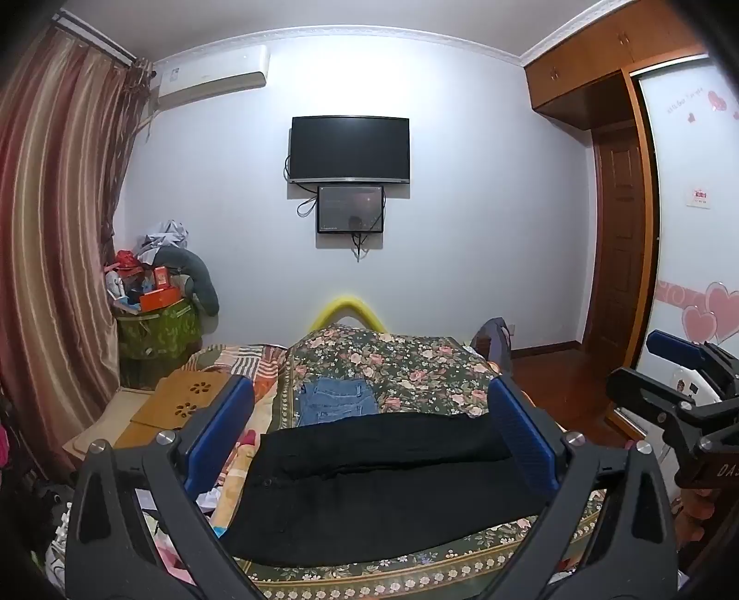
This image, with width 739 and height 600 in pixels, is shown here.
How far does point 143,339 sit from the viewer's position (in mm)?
1249

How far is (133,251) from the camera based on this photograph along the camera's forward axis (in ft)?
4.613

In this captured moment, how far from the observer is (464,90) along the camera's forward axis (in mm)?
1565

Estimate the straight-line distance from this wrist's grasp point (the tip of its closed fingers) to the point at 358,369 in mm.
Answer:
817

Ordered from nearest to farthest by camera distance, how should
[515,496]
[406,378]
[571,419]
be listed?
[515,496]
[406,378]
[571,419]

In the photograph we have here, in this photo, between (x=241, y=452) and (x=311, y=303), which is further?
(x=311, y=303)

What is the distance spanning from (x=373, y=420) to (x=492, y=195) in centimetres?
176.3

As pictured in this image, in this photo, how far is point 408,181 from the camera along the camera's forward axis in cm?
164.7

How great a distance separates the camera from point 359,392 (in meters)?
0.790

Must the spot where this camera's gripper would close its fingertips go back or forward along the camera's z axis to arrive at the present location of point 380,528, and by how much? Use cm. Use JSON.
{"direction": "forward", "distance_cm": 17.4}

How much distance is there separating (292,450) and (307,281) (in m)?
1.354

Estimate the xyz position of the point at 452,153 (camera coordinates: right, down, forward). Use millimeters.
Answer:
(548, -974, 1674)

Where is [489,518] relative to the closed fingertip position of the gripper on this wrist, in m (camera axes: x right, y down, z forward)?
(0.184, 0.306, 0.180)

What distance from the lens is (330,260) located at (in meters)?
1.760

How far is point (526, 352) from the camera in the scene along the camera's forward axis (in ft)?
6.869

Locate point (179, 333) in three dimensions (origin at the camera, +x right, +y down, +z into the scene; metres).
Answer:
(-1.125, 0.206, 1.391)

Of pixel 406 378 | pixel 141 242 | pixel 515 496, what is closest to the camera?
pixel 515 496

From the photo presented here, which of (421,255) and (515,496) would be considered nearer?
(515,496)

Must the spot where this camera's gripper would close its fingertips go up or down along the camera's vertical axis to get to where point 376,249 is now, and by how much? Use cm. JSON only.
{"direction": "up", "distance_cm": 34.8}

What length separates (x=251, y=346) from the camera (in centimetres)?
121.5

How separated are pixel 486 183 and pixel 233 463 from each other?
2.037m

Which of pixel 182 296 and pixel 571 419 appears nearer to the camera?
pixel 571 419

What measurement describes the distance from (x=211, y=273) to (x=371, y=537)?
1816 mm

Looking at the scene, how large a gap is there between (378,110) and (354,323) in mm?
1432

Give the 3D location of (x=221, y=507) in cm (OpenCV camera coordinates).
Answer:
(-27.0, 37.6, 35.4)

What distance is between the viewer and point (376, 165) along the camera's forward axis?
5.215 ft

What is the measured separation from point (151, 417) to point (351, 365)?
0.694m
